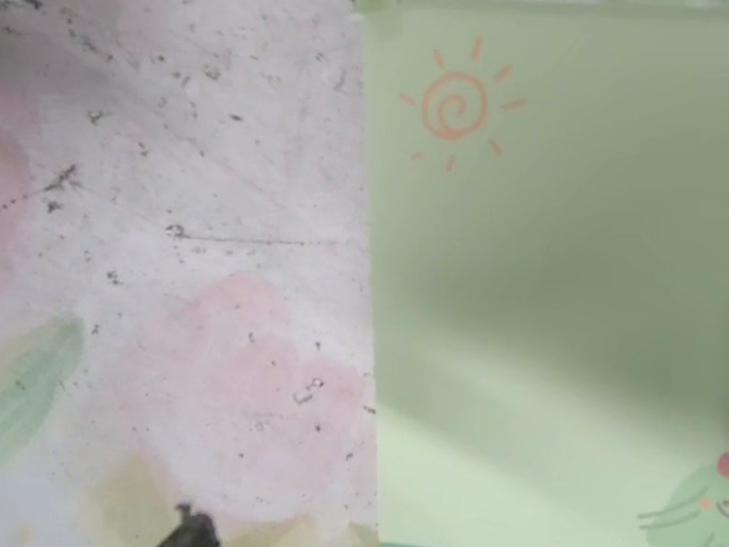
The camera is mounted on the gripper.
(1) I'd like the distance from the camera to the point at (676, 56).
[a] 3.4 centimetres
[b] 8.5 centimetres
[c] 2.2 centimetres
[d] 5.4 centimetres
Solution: b
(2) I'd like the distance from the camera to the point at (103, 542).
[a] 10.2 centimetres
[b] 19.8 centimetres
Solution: b
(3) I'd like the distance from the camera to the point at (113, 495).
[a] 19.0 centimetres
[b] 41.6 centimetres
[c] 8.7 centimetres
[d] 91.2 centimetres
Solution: a
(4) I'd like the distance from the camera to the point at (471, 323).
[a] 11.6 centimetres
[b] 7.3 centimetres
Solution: a
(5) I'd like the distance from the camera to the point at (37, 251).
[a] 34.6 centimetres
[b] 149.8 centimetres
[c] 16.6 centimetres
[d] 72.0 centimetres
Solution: c
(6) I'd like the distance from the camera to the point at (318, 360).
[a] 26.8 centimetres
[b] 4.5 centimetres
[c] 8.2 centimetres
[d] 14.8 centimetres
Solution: d
